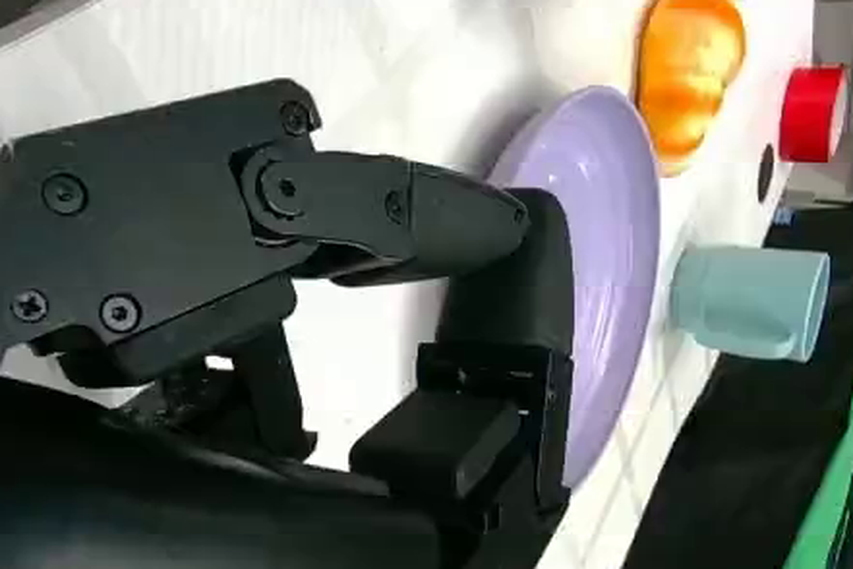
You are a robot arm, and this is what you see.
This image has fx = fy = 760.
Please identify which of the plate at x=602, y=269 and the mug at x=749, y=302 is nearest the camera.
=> plate
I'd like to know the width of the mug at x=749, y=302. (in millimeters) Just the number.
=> 104
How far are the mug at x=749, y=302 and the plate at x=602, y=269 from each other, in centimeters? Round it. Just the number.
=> 17
